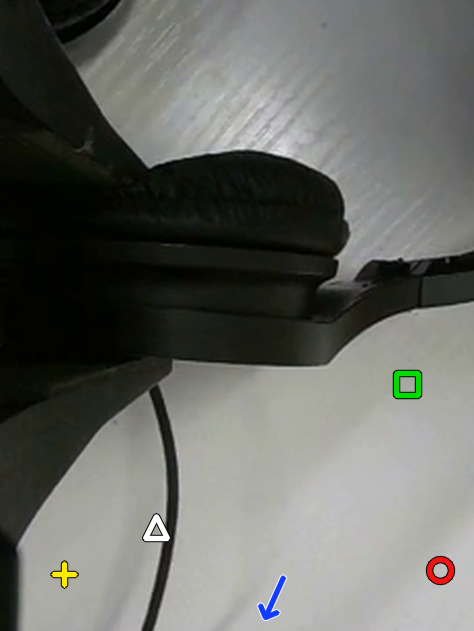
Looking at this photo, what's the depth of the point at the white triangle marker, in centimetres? 19.4 centimeters
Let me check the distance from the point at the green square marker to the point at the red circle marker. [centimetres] 4.9 centimeters
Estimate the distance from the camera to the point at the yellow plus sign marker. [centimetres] 19.3 centimeters
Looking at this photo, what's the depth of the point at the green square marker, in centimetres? 19.5 centimeters
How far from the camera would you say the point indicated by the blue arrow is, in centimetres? 19.9 centimeters
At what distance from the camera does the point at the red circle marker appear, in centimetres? 20.1 centimeters
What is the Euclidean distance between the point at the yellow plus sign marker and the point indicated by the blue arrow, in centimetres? 5.0 centimeters
